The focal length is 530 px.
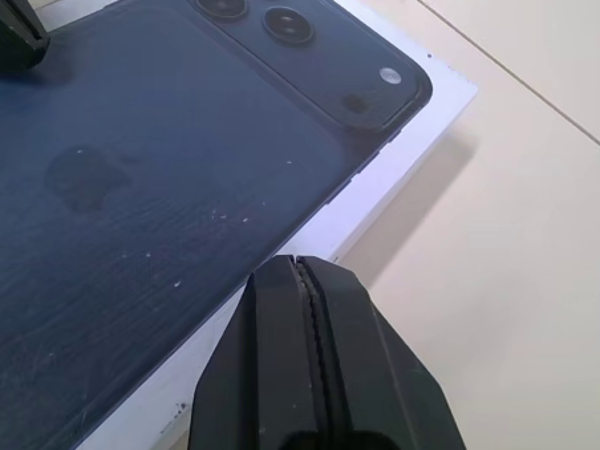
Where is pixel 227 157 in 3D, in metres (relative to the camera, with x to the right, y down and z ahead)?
(-0.016, -0.014, 0.112)

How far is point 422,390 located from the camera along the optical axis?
2.62 inches

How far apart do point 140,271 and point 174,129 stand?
0.035 m

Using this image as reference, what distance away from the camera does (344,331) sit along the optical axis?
0.071 meters

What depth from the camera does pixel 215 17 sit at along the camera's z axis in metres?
0.137

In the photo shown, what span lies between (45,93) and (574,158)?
19.3 centimetres

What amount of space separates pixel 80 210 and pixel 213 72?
1.97 inches

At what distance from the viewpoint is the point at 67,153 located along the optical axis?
0.327ft

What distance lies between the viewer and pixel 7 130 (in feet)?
0.322

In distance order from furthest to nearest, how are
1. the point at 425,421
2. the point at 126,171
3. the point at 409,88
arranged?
the point at 409,88 > the point at 126,171 > the point at 425,421

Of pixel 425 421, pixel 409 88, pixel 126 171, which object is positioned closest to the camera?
pixel 425 421

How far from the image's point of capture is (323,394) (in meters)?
0.063

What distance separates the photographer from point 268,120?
4.80 inches

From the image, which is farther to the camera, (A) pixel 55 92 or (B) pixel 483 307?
(B) pixel 483 307

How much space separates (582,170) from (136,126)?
176 mm

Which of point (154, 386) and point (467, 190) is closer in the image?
point (154, 386)

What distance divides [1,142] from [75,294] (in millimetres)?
35

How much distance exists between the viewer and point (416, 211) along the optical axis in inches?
6.77

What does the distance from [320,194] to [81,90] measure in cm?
5.6

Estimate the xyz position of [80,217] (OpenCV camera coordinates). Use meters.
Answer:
(-0.041, -0.002, 0.094)

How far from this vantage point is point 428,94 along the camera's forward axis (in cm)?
15.0

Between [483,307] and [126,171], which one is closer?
[126,171]

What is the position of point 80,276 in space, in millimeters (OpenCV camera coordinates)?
(-38, 9, 88)
